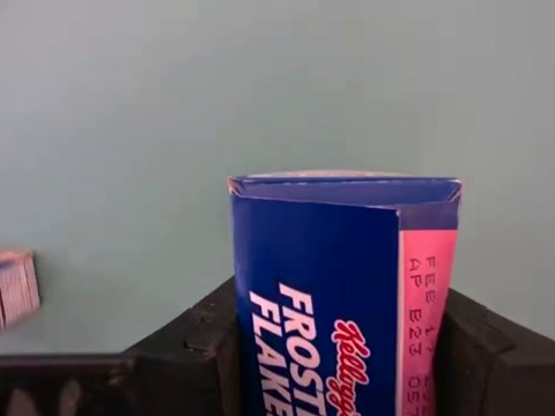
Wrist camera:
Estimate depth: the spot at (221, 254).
255 millimetres
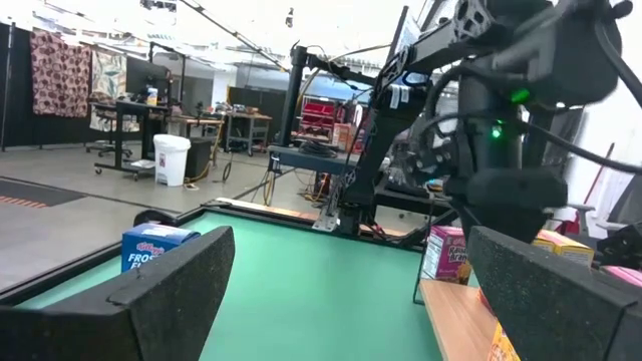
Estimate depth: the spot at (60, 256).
2321 millimetres
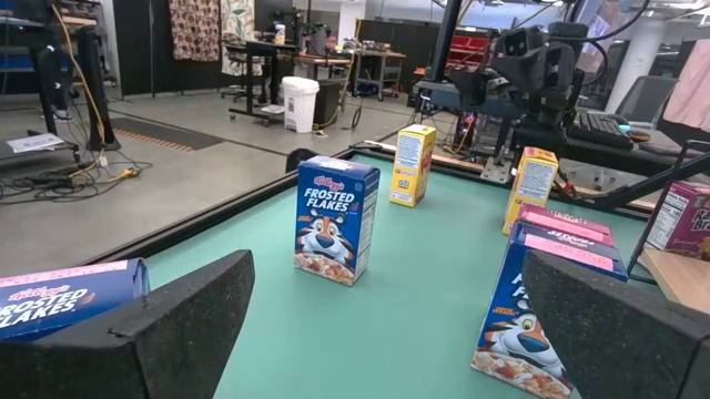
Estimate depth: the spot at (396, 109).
6307 millimetres
